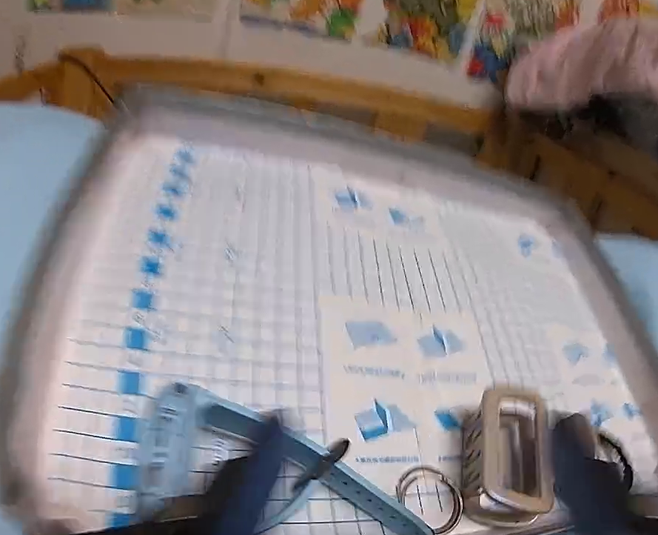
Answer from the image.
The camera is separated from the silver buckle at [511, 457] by 6.6 inches.
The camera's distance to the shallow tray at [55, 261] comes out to 7.0 inches.
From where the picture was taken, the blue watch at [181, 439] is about 5.1 inches away.
